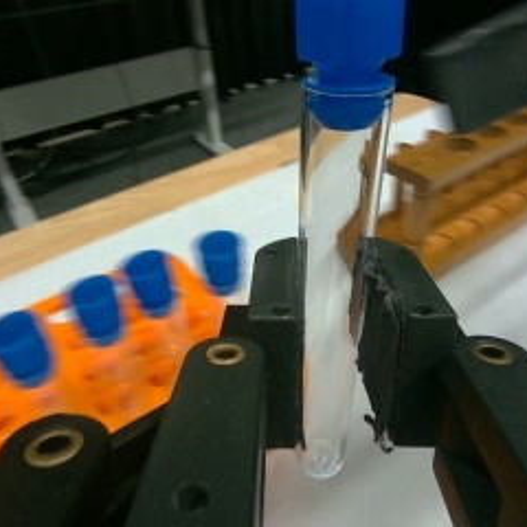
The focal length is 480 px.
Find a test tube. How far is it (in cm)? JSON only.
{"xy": [348, 49], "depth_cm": 5.7}
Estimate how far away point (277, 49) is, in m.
2.419
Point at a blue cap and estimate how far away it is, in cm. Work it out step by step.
Position in the image: (93, 295)
Edges: (87, 278), (109, 342)
Span in the image = sqrt((109 - 87)^2 + (342 - 278)^2) = 68 px
Actual span: about 2.1 cm
Distance from the camera = focal length * actual span / span in the image = 480 * 2.1 / 68 = 14.8 cm
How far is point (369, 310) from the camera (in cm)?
8.4
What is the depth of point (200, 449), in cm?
5.3
